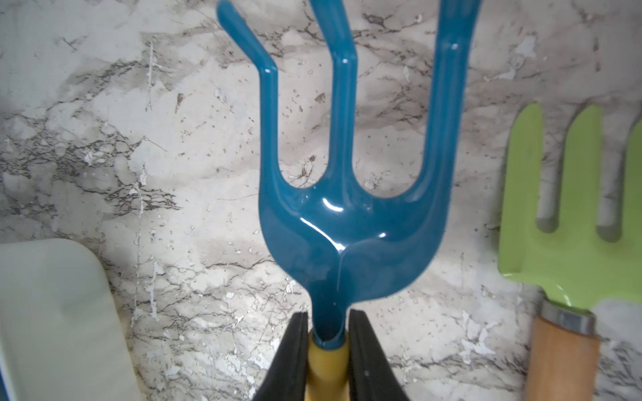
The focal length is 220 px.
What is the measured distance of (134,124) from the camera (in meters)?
0.169

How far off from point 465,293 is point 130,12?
0.288 metres

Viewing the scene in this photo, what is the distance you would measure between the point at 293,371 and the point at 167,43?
0.204 metres

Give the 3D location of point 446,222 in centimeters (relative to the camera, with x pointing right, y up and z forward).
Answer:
(7.4, -1.3, 13.2)

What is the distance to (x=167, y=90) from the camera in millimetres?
162

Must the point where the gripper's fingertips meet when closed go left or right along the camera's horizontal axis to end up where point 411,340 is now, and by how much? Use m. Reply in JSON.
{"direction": "right", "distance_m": 0.056}

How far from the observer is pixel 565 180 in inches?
4.63

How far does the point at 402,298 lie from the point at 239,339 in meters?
0.119

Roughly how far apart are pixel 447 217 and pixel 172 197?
18.8cm

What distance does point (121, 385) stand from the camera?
0.169 metres

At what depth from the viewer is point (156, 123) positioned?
165 millimetres

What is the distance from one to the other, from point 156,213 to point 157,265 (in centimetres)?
3.7

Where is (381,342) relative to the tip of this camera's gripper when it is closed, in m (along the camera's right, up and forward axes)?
(0.038, -0.035, 0.049)

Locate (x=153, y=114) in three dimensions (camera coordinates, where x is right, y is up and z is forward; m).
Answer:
(-0.124, 0.058, 0.165)

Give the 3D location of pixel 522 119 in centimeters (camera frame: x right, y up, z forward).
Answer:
(10.8, 4.0, 12.1)

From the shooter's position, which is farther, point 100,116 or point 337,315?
point 100,116

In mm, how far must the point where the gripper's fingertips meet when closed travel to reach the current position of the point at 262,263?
74

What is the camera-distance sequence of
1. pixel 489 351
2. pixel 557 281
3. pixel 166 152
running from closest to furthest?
1. pixel 557 281
2. pixel 489 351
3. pixel 166 152

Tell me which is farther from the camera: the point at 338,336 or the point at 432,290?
the point at 432,290

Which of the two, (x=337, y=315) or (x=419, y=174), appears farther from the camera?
(x=419, y=174)

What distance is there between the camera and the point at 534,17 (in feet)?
0.391

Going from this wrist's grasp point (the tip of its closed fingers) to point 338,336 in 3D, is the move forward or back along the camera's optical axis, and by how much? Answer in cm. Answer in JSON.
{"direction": "back", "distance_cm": 1.7}

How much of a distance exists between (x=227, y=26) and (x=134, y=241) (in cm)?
16.5

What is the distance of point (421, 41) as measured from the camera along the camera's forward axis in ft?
0.427

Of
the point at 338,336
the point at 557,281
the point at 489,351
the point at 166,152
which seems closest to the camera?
the point at 338,336

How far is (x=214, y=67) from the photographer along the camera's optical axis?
0.507ft

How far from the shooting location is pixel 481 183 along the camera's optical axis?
12.8 centimetres
